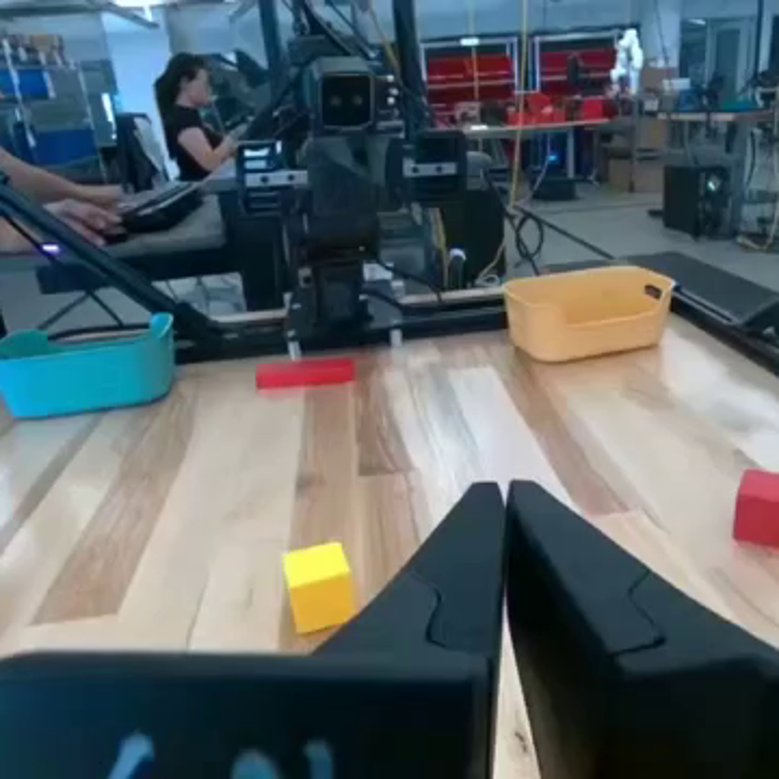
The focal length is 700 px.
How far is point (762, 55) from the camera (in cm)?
439.9
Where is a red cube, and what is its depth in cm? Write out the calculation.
Pixel: (767, 494)
Endpoints: (760, 544), (772, 473)
Span in pixels = sqrt((772 - 760)^2 + (544 - 473)^2) = 72 px
True span ≈ 3.9 cm
Depth = focal length * true span / span in pixels = 700 * 3.9 / 72 = 37.9 cm
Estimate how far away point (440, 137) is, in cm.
58.7
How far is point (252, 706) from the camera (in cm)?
3.4
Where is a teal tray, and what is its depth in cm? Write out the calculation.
Pixel: (61, 377)
Endpoints: (78, 341), (87, 410)
Span in pixels = sqrt((87 - 78)^2 + (410 - 341)^2) = 70 px
True span ≈ 6.3 cm
Depth = focal length * true span / span in pixels = 700 * 6.3 / 70 = 63.0 cm
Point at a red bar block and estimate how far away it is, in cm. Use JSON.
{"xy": [306, 371], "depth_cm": 65.8}
